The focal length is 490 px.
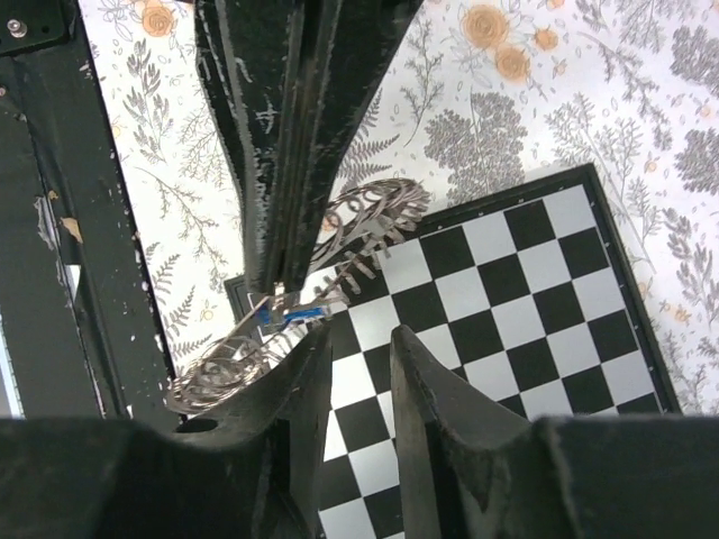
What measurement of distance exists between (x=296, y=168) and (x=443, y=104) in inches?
13.19

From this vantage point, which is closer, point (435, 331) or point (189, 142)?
point (435, 331)

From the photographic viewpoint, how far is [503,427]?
0.244 ft

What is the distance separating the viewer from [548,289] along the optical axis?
1.280ft

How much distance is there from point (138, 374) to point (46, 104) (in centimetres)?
23.9

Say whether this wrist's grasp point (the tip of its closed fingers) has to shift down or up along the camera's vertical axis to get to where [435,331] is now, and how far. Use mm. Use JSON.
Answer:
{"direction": "down", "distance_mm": 29}

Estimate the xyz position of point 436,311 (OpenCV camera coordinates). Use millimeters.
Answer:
(61, 33, 386)

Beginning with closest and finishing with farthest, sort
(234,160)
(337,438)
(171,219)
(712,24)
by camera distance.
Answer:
(234,160), (337,438), (171,219), (712,24)

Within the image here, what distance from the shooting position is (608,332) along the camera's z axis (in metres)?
0.389

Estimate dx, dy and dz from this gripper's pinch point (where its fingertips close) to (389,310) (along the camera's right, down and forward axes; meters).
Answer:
(0.023, 0.012, 0.235)

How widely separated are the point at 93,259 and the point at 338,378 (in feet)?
0.736

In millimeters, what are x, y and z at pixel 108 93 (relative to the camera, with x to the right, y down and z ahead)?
(-213, -149, 411)

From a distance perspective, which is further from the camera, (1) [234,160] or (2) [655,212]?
(2) [655,212]

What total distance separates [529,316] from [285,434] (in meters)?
0.347

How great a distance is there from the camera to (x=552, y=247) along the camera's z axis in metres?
0.393

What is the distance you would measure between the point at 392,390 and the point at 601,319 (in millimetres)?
295

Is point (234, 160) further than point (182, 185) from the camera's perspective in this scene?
No

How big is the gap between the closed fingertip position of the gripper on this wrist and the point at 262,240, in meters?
0.043

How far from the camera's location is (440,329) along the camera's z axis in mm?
384

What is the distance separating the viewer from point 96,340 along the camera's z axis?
395 millimetres

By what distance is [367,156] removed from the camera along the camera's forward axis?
0.414 meters

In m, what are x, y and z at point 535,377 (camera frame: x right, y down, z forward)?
(0.140, 0.086, 0.384)

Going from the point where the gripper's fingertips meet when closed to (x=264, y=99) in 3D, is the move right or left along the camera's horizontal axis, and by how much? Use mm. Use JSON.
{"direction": "left", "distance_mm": 21}

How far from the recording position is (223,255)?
40.4 centimetres

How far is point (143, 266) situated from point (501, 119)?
0.328m

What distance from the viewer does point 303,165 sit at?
0.118m

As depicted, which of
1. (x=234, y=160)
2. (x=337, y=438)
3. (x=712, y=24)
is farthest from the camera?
(x=712, y=24)
